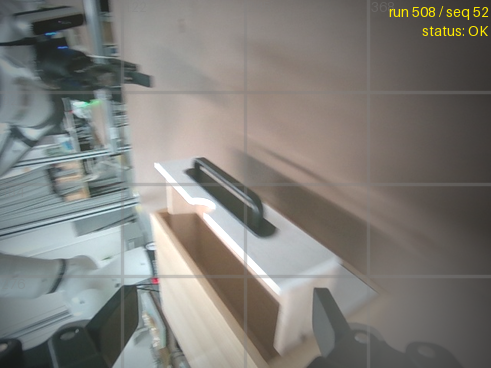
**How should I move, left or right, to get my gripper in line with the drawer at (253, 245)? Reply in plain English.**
To center on the drawer at (253, 245), the arm must translate right.

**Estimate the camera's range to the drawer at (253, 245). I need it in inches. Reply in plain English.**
The estimated depth of the drawer at (253, 245) from the camera is 11.7 in.

